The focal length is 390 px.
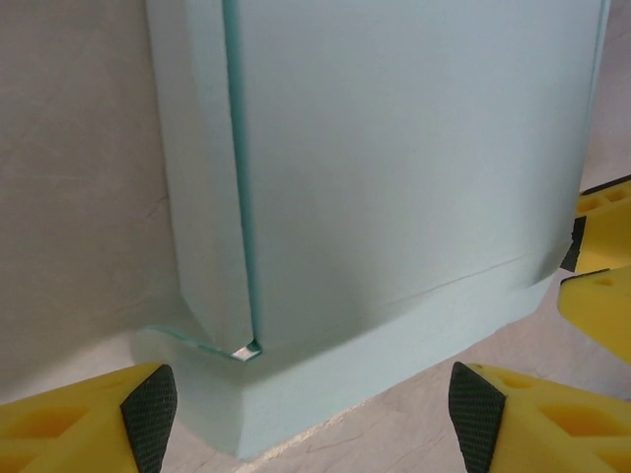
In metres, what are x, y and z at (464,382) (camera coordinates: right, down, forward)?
(0.034, 0.032, 0.085)

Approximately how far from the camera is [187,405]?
0.101 meters

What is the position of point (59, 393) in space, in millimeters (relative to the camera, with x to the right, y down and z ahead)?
(-47, 30, 72)

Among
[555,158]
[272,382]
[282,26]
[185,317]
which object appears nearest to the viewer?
[282,26]

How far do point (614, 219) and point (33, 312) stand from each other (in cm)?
21.9

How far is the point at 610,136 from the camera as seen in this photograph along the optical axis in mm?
265

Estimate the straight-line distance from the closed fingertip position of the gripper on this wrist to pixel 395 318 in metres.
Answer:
0.030

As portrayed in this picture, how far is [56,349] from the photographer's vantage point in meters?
0.098

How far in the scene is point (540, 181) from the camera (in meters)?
0.134

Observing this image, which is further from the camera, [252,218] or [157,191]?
[157,191]

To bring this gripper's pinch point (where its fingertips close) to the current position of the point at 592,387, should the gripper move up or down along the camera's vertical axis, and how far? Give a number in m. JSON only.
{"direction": "down", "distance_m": 0.100}

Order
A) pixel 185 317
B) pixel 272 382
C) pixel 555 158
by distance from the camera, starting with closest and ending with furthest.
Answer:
pixel 272 382, pixel 185 317, pixel 555 158

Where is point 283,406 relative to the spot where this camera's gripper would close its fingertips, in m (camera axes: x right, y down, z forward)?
(-0.007, 0.006, 0.001)

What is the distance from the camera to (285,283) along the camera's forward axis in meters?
0.082

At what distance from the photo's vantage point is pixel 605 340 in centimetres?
13.6

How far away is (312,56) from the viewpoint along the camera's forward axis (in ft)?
0.240

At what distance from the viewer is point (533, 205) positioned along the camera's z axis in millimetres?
135

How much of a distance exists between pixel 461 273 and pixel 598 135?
21.4 centimetres

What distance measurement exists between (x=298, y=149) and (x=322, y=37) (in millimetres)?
21

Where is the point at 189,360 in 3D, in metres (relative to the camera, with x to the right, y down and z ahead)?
(-0.029, 0.030, 0.093)

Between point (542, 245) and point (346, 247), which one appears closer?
point (346, 247)

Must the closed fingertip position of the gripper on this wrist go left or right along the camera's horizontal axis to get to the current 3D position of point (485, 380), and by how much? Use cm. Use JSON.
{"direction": "right", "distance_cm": 3.4}

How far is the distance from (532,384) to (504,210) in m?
0.065

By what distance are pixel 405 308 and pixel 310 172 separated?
5.2 centimetres

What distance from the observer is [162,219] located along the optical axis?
10.7cm

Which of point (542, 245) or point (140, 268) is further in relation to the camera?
point (542, 245)

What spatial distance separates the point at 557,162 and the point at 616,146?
19.3cm
